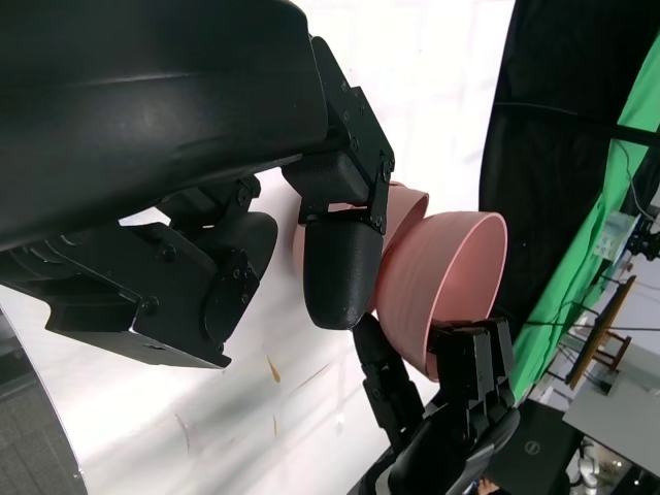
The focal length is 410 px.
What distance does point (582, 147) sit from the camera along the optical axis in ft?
2.530

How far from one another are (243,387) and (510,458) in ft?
4.399

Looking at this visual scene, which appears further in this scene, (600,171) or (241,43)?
(600,171)

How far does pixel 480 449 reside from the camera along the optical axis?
0.240 metres

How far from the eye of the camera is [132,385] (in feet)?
0.899

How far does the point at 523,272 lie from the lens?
0.960 m

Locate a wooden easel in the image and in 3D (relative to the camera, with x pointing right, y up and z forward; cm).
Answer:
(604, 330), at (72.9, -22.5, 109.7)

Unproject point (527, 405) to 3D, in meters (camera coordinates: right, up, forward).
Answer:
(0.715, -0.591, 1.513)

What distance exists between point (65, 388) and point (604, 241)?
1.078 meters

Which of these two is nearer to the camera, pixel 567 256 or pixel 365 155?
pixel 365 155

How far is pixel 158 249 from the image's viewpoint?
0.088m

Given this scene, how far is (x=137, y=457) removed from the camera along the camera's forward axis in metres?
0.303

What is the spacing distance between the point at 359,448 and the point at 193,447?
0.371 m

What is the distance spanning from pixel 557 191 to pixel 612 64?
24.6cm

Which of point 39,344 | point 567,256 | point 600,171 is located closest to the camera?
point 39,344

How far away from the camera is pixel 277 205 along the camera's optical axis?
31.2cm

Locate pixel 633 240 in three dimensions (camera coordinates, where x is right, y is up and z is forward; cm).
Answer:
(87.3, 2.0, 118.5)

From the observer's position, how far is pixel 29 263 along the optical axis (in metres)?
0.073
